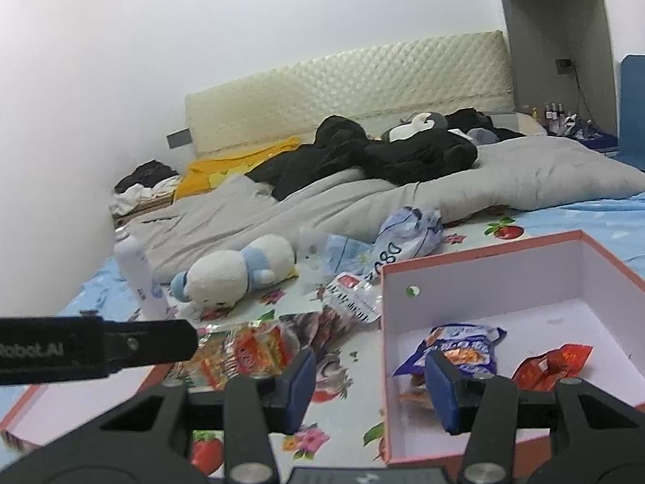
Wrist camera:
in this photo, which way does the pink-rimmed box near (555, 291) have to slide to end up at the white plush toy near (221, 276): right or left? left
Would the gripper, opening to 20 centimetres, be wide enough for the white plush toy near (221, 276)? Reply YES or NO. YES
